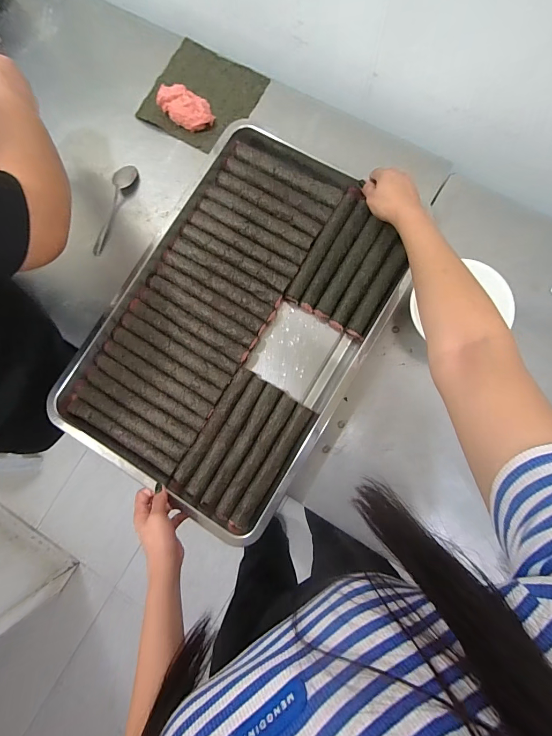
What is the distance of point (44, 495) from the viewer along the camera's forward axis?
53.60 inches

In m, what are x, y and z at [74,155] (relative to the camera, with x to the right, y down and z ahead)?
(-0.374, -0.395, 0.622)

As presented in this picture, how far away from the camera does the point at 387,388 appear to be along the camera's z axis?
542 millimetres

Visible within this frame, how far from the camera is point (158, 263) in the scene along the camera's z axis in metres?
0.563

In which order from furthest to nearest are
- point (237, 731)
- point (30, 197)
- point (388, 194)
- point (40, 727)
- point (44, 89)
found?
point (40, 727)
point (44, 89)
point (388, 194)
point (30, 197)
point (237, 731)

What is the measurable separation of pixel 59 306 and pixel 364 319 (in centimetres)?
52.3

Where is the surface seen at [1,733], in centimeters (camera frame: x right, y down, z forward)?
(-116.0, 154.5, 141.8)

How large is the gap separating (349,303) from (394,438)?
0.735 feet

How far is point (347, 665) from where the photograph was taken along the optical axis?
195mm

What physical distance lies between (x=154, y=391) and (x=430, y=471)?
0.449m

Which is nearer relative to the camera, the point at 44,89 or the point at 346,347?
the point at 346,347

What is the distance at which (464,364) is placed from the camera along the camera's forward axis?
11.91 inches

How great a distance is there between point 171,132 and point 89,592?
155.8cm

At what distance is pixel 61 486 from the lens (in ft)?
4.543

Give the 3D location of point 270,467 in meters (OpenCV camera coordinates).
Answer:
(-0.008, 0.151, 0.509)

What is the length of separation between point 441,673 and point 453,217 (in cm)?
61.0

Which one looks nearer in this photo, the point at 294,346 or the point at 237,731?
the point at 237,731

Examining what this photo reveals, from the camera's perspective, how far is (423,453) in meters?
0.521

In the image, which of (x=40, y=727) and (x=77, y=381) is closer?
(x=77, y=381)

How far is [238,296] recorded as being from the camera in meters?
0.548

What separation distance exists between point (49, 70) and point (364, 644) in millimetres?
1015

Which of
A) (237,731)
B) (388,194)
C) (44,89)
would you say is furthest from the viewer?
(44,89)

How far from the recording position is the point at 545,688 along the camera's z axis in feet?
0.465
